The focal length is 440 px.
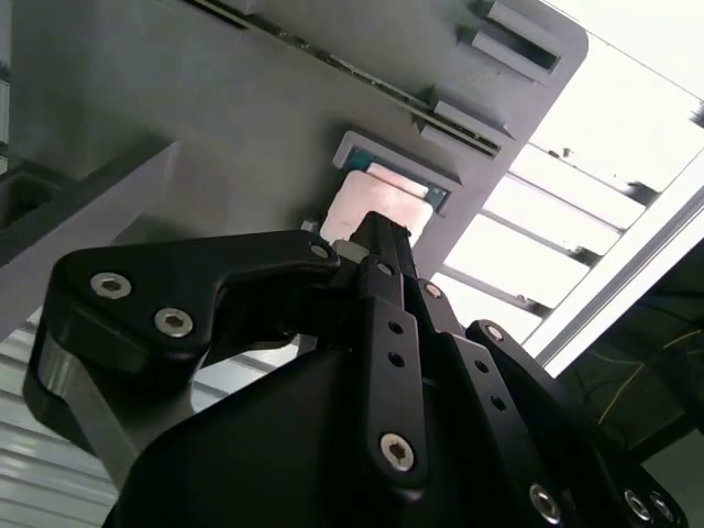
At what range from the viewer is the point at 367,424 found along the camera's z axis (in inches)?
2.52

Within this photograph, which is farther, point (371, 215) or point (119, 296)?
point (371, 215)

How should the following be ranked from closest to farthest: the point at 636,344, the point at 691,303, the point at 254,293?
the point at 254,293 → the point at 691,303 → the point at 636,344

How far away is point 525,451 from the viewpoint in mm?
73

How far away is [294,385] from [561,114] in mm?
177

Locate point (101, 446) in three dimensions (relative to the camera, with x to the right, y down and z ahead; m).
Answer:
(-0.038, 0.028, 0.065)

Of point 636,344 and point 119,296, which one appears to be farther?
point 636,344

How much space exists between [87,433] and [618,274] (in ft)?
0.82

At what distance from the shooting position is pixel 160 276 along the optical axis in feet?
0.26

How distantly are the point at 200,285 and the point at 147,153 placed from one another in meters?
0.13

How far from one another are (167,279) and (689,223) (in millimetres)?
243

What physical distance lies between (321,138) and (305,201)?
0.107ft

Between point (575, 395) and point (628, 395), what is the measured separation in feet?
0.56

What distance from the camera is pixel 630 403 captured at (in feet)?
4.74

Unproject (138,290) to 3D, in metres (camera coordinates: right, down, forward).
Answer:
(-0.036, 0.005, 0.073)

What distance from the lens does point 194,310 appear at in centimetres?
7.5

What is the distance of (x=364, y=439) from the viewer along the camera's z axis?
61 mm

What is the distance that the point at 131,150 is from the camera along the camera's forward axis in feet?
0.60

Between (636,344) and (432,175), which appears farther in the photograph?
(636,344)

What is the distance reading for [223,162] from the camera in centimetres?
20.4

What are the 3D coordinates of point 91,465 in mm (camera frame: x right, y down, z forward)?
(-214, 169, 356)

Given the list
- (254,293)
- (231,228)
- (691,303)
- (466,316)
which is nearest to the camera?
(254,293)

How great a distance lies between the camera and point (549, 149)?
0.657ft
